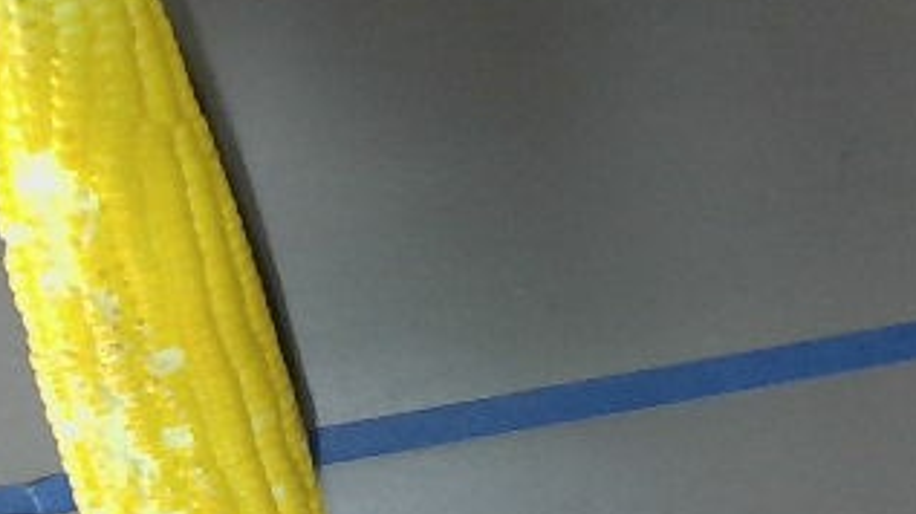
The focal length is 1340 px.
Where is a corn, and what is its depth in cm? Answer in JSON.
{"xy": [154, 353], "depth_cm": 26.8}
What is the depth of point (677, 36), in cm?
30.4
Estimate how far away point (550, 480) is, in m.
0.33
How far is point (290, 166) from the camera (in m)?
0.31
